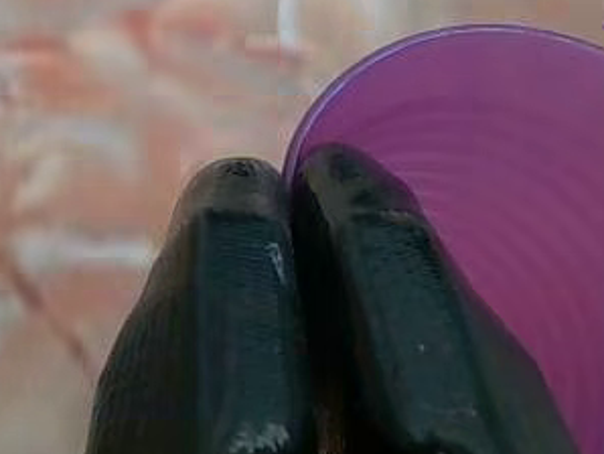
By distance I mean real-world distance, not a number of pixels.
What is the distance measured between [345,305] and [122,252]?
6.10 inches

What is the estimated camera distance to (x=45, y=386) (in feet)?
0.632

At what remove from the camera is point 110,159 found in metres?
0.231

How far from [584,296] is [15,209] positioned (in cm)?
14.4

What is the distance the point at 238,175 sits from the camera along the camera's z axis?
88 mm

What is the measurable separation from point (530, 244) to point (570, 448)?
8.8 cm

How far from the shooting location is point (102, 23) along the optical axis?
0.261 metres

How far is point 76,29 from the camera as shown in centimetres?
25.7

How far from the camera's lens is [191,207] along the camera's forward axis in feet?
0.264

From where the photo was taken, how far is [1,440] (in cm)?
18.4

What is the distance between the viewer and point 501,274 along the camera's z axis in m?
0.153

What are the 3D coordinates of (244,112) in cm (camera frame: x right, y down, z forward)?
(-1.8, -3.5, 24.9)

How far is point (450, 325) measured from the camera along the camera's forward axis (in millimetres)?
66

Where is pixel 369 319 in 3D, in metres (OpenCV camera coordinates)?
(0.005, 0.007, 0.066)

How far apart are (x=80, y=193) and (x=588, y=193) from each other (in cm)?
13.6

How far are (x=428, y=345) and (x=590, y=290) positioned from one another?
90 mm

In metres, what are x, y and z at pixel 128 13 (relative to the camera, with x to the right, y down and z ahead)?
(-0.058, -0.071, 0.265)

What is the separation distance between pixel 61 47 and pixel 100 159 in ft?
0.156
